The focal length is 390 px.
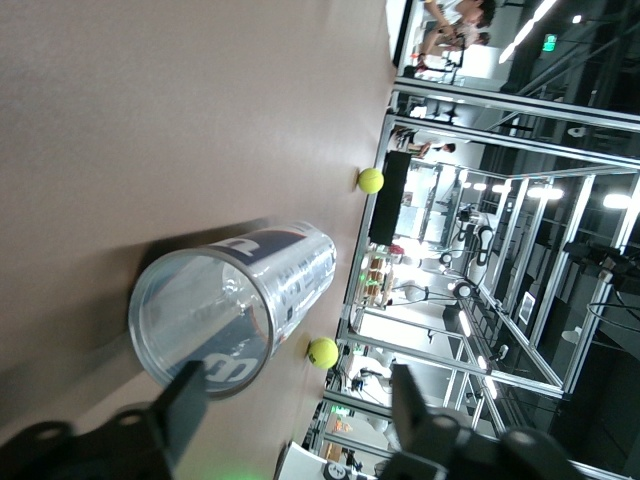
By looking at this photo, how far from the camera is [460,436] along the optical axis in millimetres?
106

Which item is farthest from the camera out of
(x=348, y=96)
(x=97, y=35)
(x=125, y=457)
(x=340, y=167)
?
(x=340, y=167)

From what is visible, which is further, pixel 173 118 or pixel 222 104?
pixel 222 104

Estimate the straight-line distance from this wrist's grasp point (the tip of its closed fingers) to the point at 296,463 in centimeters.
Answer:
75.4

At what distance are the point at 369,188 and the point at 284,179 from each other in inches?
26.01

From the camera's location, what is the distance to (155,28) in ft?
0.545

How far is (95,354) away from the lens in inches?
6.90

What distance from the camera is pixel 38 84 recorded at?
4.79 inches

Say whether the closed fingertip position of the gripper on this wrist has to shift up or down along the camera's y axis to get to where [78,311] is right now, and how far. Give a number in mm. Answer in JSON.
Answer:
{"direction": "up", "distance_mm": 34}

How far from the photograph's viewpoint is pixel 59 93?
0.424 ft

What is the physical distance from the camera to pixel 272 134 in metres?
0.335

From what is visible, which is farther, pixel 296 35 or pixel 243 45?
pixel 296 35

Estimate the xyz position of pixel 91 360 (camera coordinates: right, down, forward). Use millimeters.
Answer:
(-104, 52, 173)

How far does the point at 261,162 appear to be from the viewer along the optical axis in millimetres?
323

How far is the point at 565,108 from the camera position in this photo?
1199 millimetres

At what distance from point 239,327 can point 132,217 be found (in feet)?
0.367

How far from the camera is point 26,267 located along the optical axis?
0.132 meters

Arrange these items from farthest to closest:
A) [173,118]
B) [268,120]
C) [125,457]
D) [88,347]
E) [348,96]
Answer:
[348,96]
[268,120]
[173,118]
[88,347]
[125,457]

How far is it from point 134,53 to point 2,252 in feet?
0.301

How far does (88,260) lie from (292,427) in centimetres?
84.8

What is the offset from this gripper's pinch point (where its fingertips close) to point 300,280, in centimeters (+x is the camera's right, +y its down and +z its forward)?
(-0.4, -3.9, 8.5)

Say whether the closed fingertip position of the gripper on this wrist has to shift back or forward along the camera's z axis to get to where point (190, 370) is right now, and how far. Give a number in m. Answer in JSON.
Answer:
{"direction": "back", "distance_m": 0.020}

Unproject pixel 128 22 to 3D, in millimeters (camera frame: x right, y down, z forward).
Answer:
(-76, -87, 151)

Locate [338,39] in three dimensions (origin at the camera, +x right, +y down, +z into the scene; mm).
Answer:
(19, -260, 489)

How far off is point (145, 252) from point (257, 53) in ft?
0.532

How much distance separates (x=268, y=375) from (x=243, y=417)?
0.080 m

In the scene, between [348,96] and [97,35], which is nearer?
[97,35]
